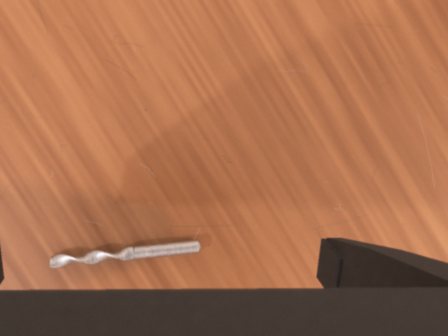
I want to know the distance between the gripper fingertips and the drill bit @ (129, 253).
39 mm
